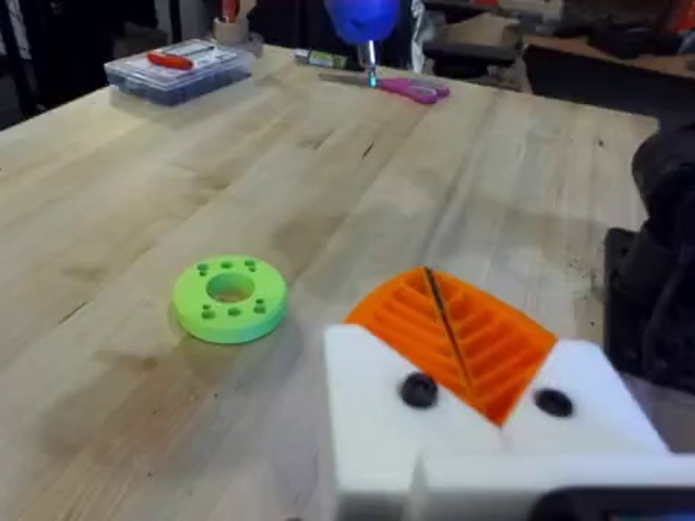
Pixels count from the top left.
Which is the more faraway one, the point at 582,290 or the point at 9,36?
The point at 9,36
Straight-line distance, the point at 25,94 to the point at 68,458? (in meters)
Around 2.871 m
Find the real distance, not the image one, between the point at 532,171 and the point at 582,290. (in meters)
Around 0.230 m
Estimate the camera's range to the point at 68,458. (in meters)
Around 0.300 m
Depth reading at the point at 25,94? (in meters)
Around 2.565 m
